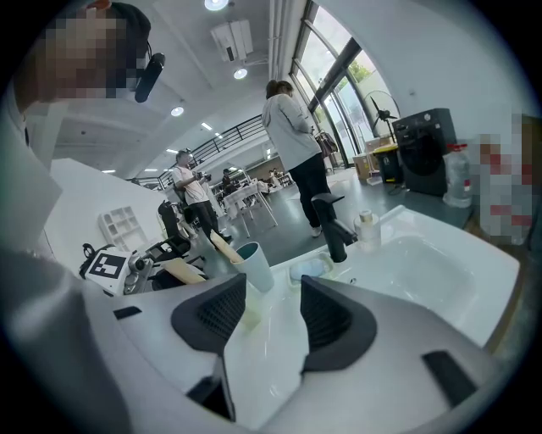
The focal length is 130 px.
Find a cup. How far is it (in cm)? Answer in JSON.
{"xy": [255, 265], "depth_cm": 26.6}
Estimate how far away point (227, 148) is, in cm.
479.4
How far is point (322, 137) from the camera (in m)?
3.347
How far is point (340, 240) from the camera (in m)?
0.272
